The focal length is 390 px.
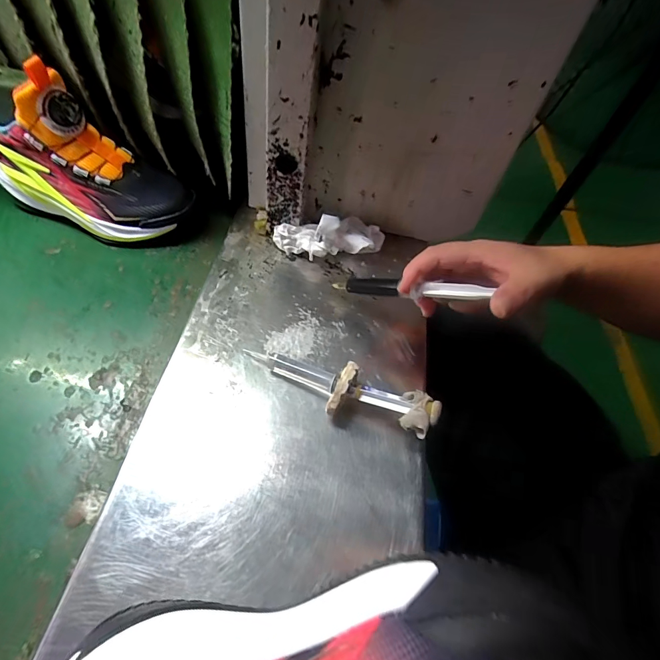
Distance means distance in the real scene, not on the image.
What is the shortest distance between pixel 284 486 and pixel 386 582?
0.415 ft

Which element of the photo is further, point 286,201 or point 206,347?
point 286,201

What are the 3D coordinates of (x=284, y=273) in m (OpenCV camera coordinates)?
(-0.051, -0.061, 0.426)

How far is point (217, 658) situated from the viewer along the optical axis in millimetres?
179

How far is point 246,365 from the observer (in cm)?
35.6

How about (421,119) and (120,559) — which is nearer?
(120,559)

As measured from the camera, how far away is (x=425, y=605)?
18.3 centimetres

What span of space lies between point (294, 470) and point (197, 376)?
0.12 m

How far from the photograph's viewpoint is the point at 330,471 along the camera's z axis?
316mm

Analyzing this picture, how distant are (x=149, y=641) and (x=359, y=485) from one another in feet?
0.57

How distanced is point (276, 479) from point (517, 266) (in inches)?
9.76

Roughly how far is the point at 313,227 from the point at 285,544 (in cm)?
30.9

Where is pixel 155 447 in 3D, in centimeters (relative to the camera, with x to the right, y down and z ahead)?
(-14.2, 9.5, 31.0)

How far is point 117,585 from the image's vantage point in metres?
0.25

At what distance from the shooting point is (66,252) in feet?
1.43

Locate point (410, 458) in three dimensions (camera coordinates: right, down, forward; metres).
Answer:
(0.066, 0.108, 0.334)

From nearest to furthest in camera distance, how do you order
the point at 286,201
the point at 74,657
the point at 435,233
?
1. the point at 74,657
2. the point at 286,201
3. the point at 435,233

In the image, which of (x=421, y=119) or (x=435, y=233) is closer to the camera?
(x=421, y=119)

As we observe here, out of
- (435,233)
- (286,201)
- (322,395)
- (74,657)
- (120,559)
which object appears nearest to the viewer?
(74,657)

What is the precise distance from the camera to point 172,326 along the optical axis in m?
0.40

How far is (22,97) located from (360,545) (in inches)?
19.16

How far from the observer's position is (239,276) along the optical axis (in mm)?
415

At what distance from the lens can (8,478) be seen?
0.993 ft
